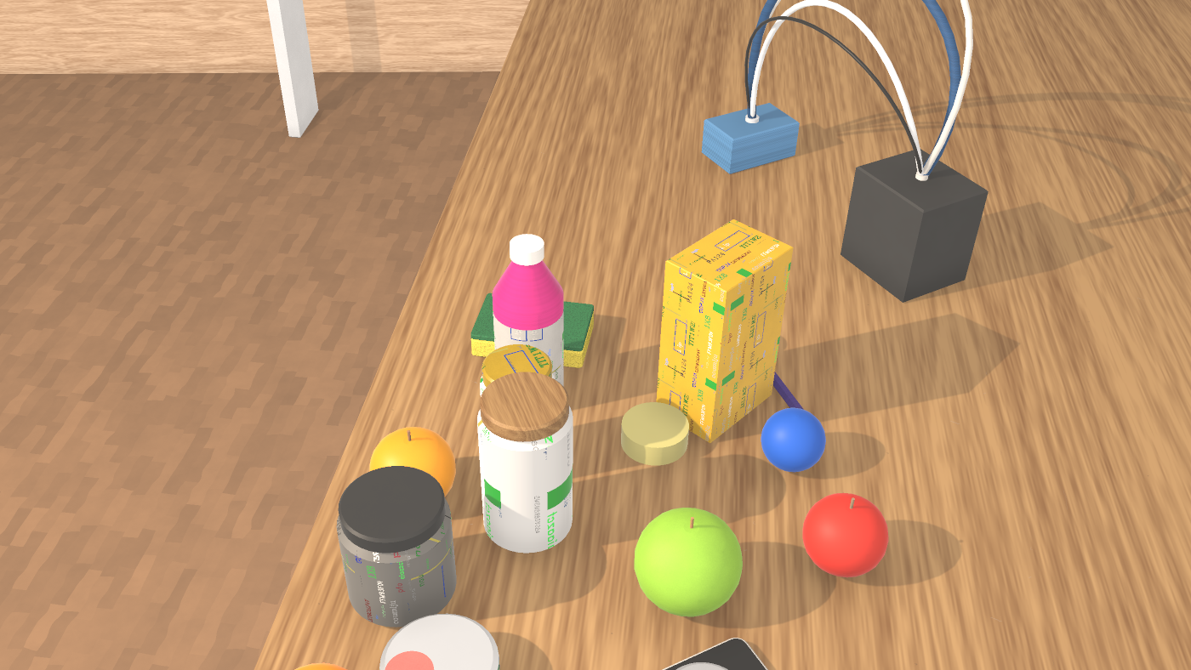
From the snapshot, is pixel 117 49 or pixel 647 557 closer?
pixel 647 557

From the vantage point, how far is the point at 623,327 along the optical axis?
3.864ft

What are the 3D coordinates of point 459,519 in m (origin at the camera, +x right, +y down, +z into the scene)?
(-0.115, 0.156, 0.963)

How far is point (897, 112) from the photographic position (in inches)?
44.97

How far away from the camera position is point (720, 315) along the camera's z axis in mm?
954

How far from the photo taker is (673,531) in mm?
855

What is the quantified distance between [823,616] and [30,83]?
10.619ft

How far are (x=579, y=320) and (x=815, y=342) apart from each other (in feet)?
0.800

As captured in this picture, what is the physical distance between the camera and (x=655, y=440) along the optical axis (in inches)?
39.83

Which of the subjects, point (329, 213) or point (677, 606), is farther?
point (329, 213)

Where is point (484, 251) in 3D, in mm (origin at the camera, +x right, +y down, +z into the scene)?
(-126, -95, 1286)

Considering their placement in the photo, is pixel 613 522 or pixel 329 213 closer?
pixel 613 522

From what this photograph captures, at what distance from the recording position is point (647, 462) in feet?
3.337

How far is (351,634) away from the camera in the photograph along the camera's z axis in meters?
0.867

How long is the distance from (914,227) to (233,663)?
1247mm

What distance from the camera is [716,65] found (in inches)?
66.54

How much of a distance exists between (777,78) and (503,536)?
3.193 ft

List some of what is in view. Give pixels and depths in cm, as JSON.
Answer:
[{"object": "box", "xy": [722, 326], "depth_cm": 95.8}, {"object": "cylinder", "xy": [654, 434], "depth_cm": 101.9}]
